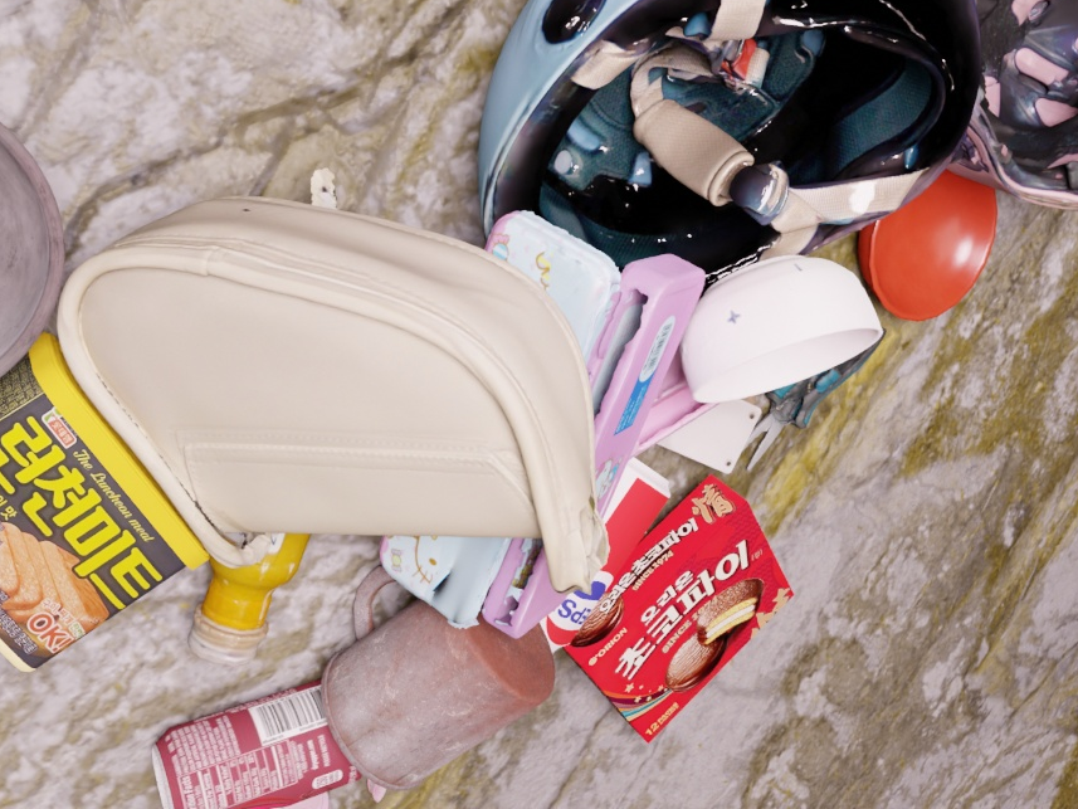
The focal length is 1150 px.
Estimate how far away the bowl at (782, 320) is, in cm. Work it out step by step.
Edges: (681, 364), (868, 295)
Real span ≈ 10.6 cm
Apparent span = √((868 - 681)² + (364 - 295)²) = 199 px
Distance from the camera = focal length · real span / apparent span = 1150 · 10.6 / 199 = 61.3 cm
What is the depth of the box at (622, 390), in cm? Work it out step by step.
Edges: (599, 249), (467, 626)
Real span ≈ 20.6 cm
Apparent span = √((599 - 467)² + (626 - 249)²) = 399 px
Distance from the camera = focal length · real span / apparent span = 1150 · 20.6 / 399 = 59.4 cm
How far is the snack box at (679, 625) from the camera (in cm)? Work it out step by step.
Edges: (760, 525), (599, 689)
Real span ≈ 16.0 cm
Apparent span = √((760 - 599)² + (689 - 525)²) = 230 px
Distance from the camera = focal length · real span / apparent span = 1150 · 16.0 / 230 = 80.0 cm
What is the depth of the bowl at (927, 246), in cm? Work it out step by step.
Edges: (867, 284), (996, 194)
Real span ≈ 11.2 cm
Apparent span = √((996 - 867)² + (284 - 194)²) = 157 px
Distance from the camera = focal length · real span / apparent span = 1150 · 11.2 / 157 = 82.0 cm
